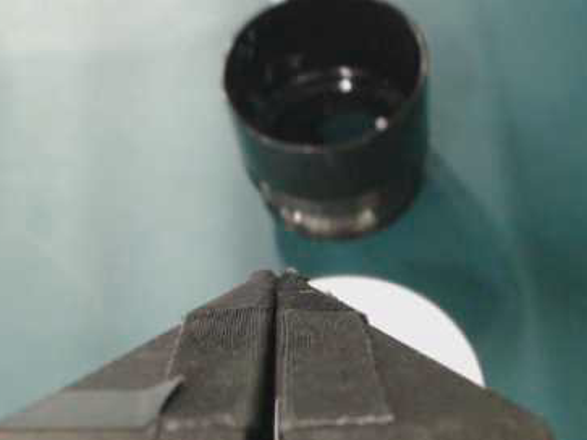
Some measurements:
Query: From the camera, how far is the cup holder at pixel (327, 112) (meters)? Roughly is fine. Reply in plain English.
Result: Measured from the camera, the cup holder at pixel (327, 112) is 0.42 m away.
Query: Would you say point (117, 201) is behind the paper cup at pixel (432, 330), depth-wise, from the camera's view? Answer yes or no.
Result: Yes
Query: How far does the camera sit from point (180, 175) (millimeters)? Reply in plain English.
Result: The distance from the camera to point (180, 175) is 421 mm.
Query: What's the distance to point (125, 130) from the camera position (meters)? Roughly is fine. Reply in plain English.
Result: Looking through the camera, point (125, 130) is about 0.44 m away.
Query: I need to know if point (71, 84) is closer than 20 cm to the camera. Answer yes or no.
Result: No
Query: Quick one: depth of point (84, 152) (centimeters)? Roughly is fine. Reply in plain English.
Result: The distance between the lens and point (84, 152) is 43 cm.
